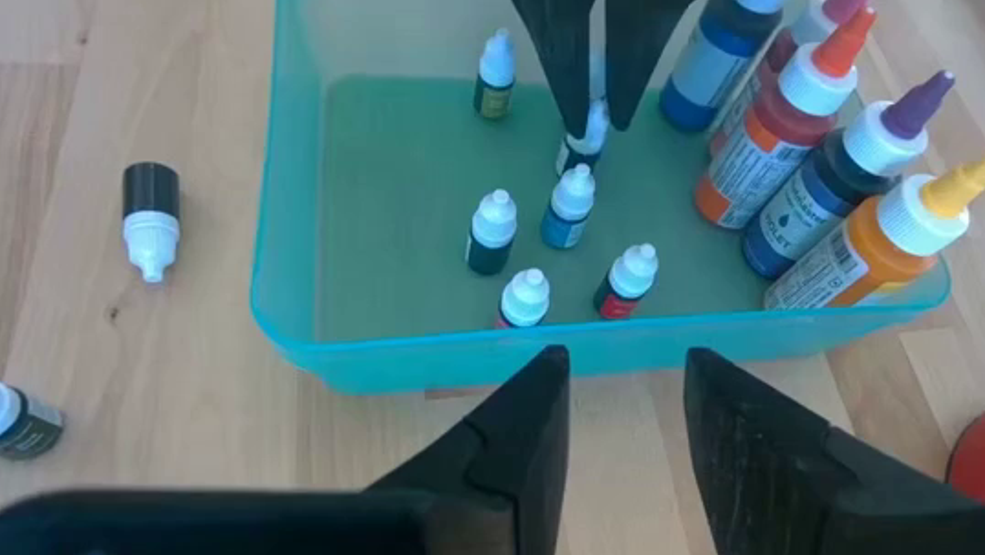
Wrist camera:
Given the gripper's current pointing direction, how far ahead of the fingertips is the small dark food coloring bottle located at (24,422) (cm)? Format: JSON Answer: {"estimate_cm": 6}
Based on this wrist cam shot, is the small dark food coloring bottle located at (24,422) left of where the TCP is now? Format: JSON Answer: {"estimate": true}
